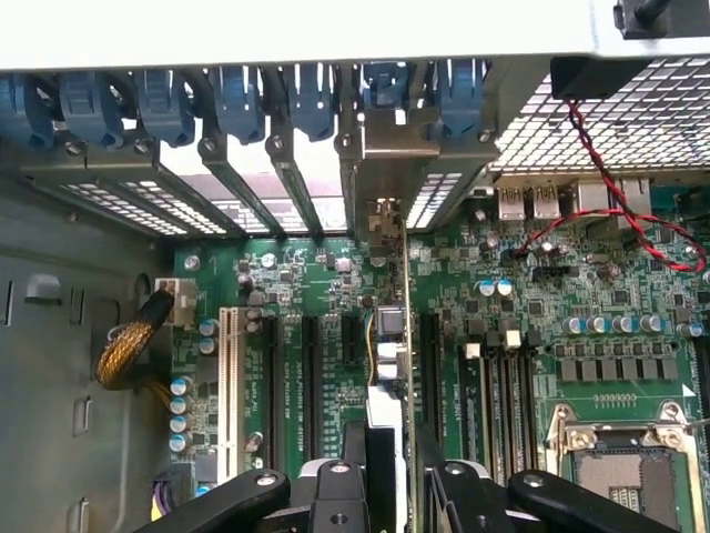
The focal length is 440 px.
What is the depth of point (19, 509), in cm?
13.8
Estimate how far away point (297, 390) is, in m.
0.23
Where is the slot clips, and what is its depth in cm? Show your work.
Pixel: (239, 102)
Edges: (217, 108), (259, 101)
Size in the image = √((259 - 217)² + (108 - 101)²) = 43 px
True size ≈ 1.2 cm
Distance = focal length · true size / size in the image = 440 · 1.2 / 43 = 12.3 cm
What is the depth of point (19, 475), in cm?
13.8
